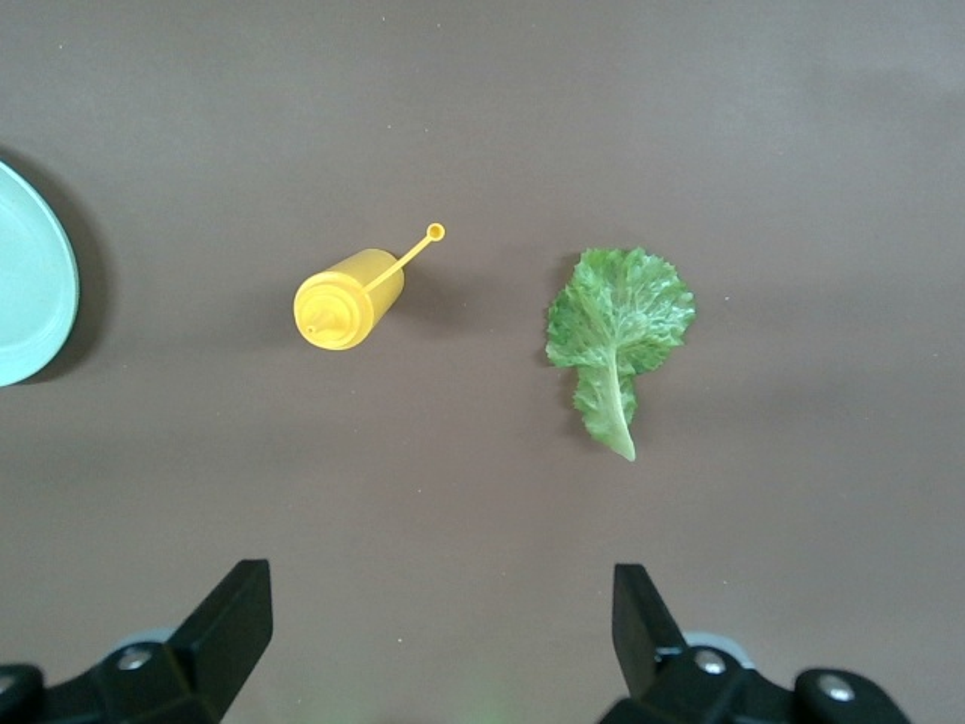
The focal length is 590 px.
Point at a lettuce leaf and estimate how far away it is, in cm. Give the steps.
Location: (624, 309)
Endpoints: (580, 411), (646, 252)
Span in the image = √((646 - 580)² + (411 - 252)²) = 172 px
Real span ≈ 13.9 cm
Distance from the camera = focal length × real span / span in the image = 590 × 13.9 / 172 = 47.7 cm
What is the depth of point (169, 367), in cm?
49.8
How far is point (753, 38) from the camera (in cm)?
42.5
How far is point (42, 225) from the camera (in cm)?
45.0
